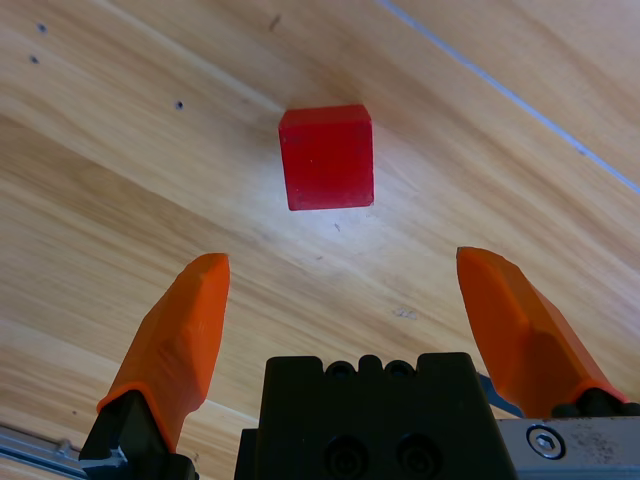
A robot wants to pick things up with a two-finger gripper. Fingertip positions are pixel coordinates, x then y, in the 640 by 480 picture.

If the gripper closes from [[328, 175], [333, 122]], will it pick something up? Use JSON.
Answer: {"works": false, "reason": "too_narrow"}

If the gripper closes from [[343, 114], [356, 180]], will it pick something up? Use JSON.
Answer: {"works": false, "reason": "too_narrow"}

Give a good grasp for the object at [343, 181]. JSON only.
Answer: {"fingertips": [[266, 154], [388, 146]]}

